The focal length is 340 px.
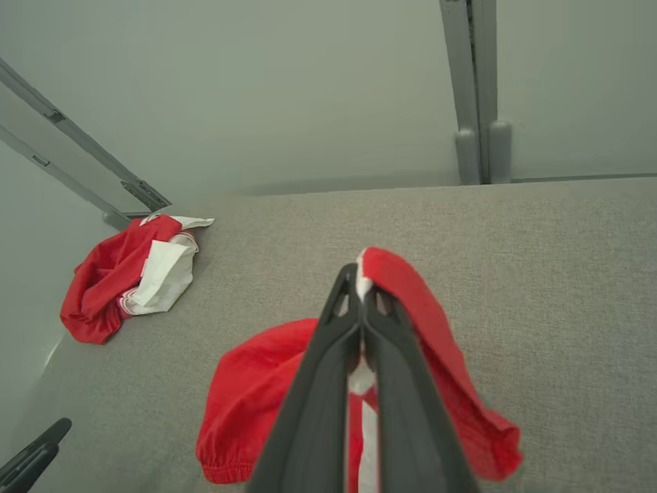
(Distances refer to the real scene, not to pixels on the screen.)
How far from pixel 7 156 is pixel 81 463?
679 mm

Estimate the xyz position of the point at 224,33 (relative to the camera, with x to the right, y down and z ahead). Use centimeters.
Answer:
(-16.2, -33.4, 53.3)

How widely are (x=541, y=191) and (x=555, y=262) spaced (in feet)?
0.28

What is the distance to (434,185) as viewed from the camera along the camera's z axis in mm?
689

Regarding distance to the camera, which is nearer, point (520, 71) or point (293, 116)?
point (520, 71)

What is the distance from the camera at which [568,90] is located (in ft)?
1.43

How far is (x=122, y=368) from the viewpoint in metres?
0.42

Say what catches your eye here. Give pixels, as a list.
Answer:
- cloth [360, 288]

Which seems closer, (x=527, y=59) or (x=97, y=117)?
(x=527, y=59)

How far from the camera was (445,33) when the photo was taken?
444mm

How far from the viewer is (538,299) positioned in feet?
0.89

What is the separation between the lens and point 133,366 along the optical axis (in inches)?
16.12

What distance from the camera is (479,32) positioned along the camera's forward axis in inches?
16.95

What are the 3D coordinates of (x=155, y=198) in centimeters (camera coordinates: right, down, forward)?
(-49.7, -13.8, 100.3)

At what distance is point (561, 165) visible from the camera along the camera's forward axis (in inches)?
21.60

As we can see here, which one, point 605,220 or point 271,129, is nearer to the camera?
point 605,220

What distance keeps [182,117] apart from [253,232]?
1.335 feet

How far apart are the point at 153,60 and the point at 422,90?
0.48 meters
